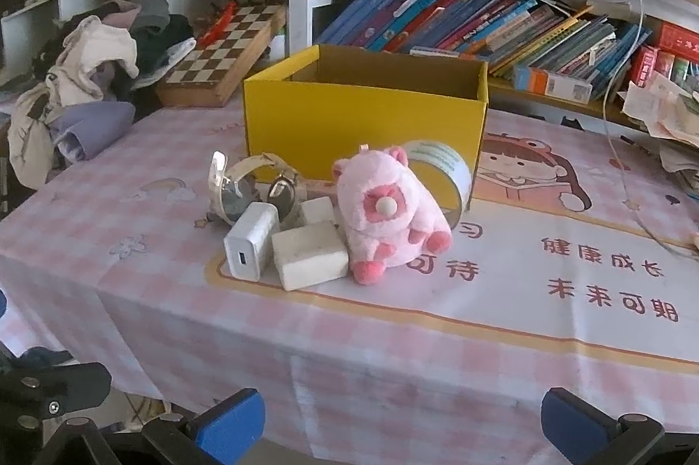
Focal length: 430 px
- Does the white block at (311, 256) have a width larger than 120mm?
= No
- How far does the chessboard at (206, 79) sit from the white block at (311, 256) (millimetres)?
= 511
